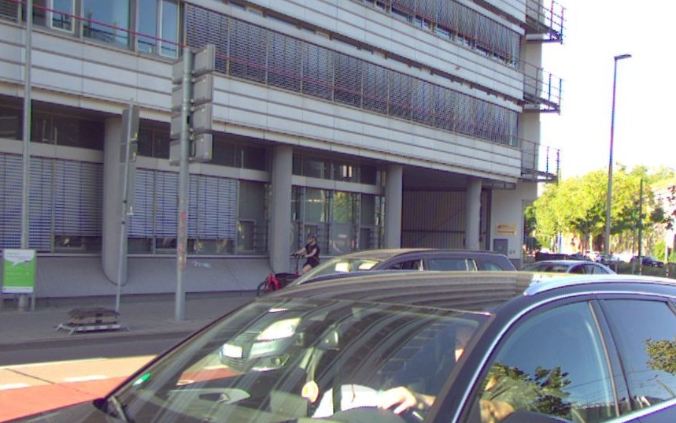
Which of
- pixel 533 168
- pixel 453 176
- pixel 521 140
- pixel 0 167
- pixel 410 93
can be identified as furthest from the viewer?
pixel 521 140

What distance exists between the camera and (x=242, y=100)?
2110cm

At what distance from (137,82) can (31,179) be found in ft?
10.8

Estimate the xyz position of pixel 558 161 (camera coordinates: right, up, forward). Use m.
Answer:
(10.37, 2.20, 37.94)

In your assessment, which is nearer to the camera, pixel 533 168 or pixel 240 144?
pixel 240 144

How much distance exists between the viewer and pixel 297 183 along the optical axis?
24842mm

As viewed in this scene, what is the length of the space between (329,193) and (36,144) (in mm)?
10882

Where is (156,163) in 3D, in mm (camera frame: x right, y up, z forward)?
(-4714, 1204, 20124)

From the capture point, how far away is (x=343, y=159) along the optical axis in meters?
26.7

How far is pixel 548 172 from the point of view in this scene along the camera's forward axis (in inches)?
1468

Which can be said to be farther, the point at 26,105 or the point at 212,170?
the point at 212,170

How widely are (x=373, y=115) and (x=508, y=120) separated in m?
10.0

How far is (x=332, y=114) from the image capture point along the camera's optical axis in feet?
79.2

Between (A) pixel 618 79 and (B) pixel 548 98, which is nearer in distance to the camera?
(A) pixel 618 79

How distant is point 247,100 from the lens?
69.5ft

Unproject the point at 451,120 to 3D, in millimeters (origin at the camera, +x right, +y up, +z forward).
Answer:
(4229, 3266, 30010)

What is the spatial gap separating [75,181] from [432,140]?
1433 centimetres

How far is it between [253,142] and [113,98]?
609 cm

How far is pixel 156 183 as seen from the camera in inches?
796

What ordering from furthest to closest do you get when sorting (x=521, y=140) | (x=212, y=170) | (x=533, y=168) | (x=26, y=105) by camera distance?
(x=521, y=140) > (x=533, y=168) > (x=212, y=170) > (x=26, y=105)

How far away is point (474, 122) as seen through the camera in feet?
103

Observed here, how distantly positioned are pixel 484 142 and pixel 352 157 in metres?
7.19

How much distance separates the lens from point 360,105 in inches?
990
